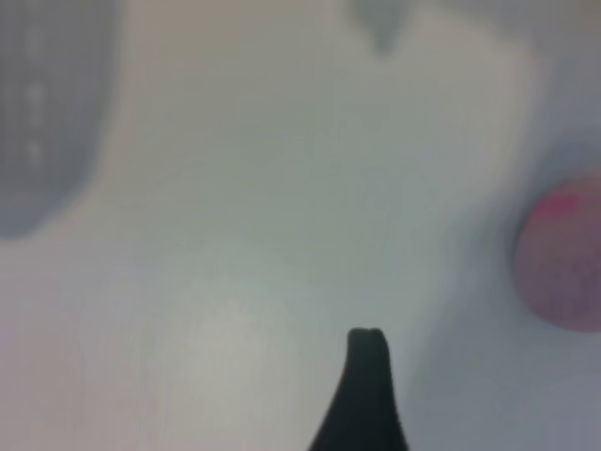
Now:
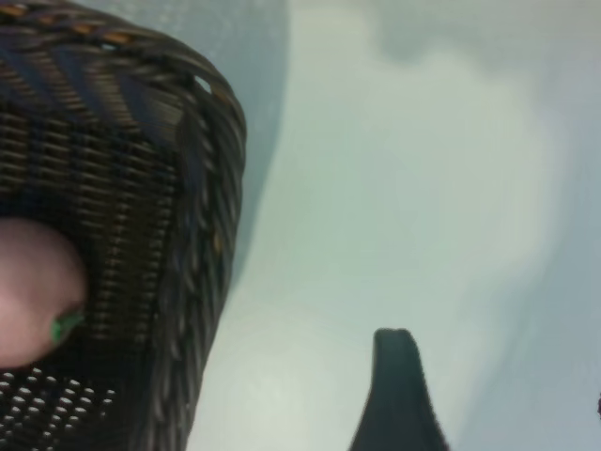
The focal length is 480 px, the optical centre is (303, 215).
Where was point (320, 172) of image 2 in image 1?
[301, 166]
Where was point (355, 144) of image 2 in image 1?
[341, 138]
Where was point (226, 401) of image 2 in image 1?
[190, 403]
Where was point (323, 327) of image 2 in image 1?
[296, 331]
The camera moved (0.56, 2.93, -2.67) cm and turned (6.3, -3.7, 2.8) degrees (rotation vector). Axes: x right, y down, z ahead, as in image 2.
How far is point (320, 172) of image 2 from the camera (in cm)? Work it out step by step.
Same point in image 1: (301, 166)
Lens distortion: small
With the camera's turn undone = (301, 166) rotated by (-6.3, 3.7, -2.8) degrees = (331, 218)
Shift in y = 218 - 172 = 46 px
Pixels from centre = 218 - 215 = 3 px
Depth = (focal length × move down - pixels from centre × move ahead) / shift = (480 × 2.93 - 3 × (-2.67)) / 46 = (1406.4 - (-8.01)) / 46 = 1414.41 / 46 = 30.7 cm
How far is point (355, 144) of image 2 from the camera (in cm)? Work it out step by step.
Same point in image 1: (341, 138)
Lens distortion: small
With the camera's turn undone = (341, 138) rotated by (-6.3, 3.7, -2.8) degrees = (369, 189)
Shift in y = 189 - 144 = 45 px
Pixels from centre = 189 - 215 = -26 px
Depth = (focal length × move down - pixels from centre × move ahead) / shift = (480 × 2.93 - (-26) × (-2.67)) / 45 = (1406.4 - 69.42) / 45 = 1336.98 / 45 = 29.7 cm
